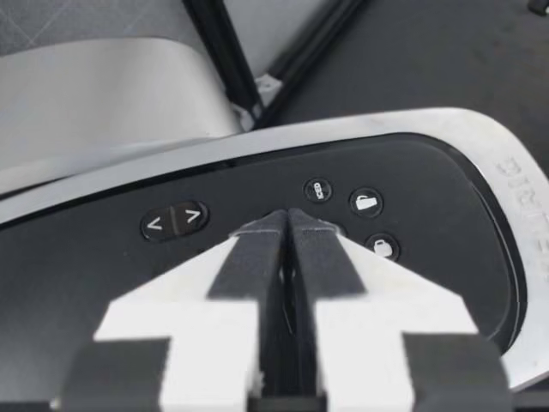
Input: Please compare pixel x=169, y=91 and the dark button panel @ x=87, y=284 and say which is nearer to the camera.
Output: The dark button panel @ x=87, y=284.
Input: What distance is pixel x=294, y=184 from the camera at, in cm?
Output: 17.2 cm.
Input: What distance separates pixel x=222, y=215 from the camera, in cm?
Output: 16.8 cm.
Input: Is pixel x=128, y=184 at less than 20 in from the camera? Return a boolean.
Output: True
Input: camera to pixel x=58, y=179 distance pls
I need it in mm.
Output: 183 mm.
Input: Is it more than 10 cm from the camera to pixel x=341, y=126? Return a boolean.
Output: True
